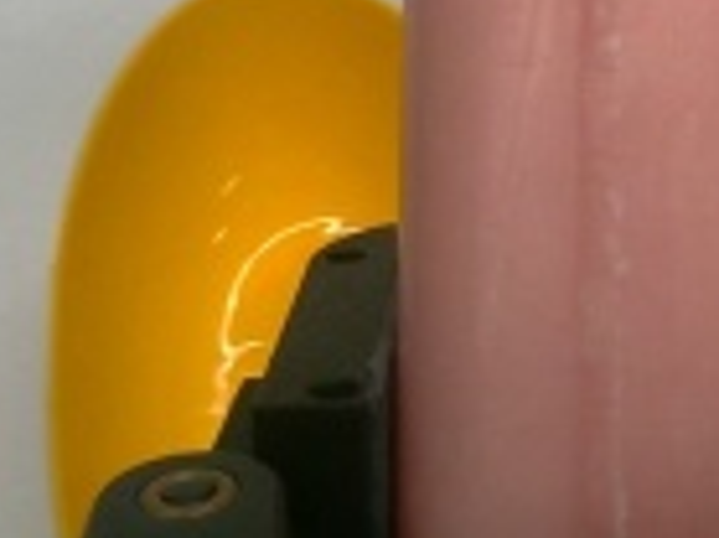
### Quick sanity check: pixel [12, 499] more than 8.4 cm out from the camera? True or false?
True.

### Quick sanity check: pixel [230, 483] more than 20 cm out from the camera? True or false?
False.

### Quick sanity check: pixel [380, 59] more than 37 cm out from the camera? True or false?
False.

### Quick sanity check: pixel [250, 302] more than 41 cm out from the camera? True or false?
False.

